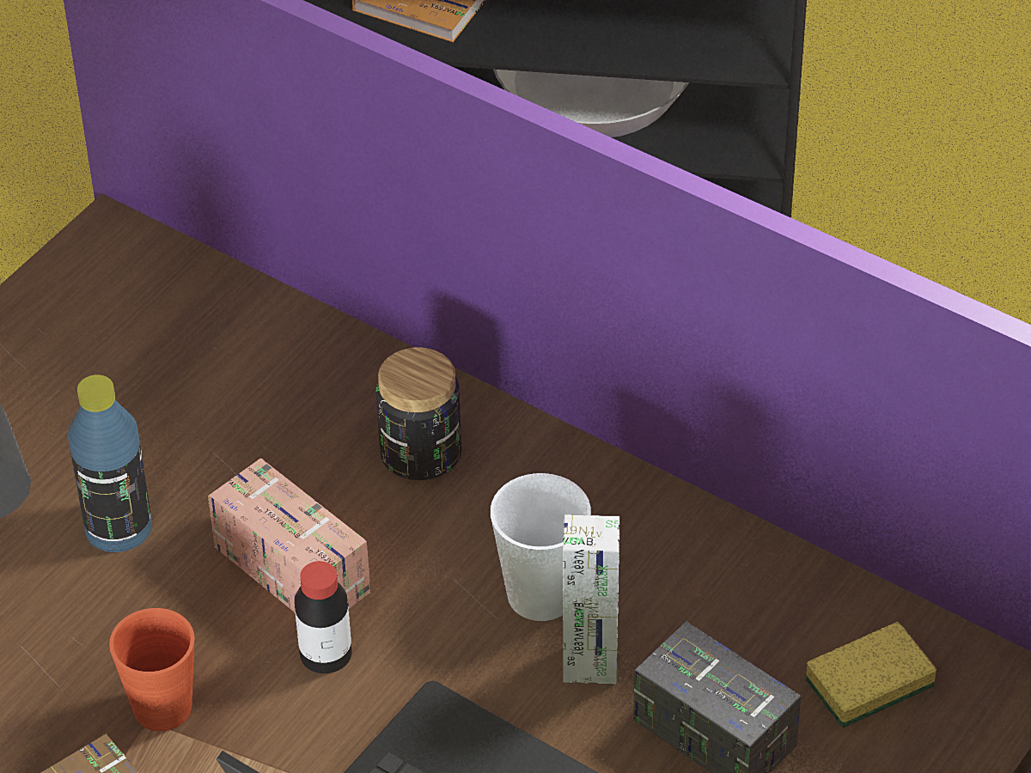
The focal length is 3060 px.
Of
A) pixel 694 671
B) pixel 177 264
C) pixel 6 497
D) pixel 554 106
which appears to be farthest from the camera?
pixel 554 106

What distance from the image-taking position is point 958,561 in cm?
254.0

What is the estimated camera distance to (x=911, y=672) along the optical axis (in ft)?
8.253

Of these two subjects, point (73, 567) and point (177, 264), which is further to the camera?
point (177, 264)

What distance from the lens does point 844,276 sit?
2398mm

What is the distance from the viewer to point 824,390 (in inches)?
98.50

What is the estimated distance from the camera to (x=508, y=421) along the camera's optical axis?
2745 mm

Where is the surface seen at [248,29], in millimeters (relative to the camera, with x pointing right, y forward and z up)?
(-231, 2651, 309)

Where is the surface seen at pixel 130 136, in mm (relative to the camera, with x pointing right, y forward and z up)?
(-360, 2865, 233)

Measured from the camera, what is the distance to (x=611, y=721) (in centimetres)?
251.6

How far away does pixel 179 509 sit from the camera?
267.9 centimetres

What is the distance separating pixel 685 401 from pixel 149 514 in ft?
1.551

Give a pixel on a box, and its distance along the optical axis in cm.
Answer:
[590, 599], 246.1 cm

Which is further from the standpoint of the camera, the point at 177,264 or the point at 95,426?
the point at 177,264

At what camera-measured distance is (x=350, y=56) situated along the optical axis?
2.590 m

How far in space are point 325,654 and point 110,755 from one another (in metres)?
0.212

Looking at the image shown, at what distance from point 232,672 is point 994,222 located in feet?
5.805

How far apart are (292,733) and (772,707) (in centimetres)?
39.6
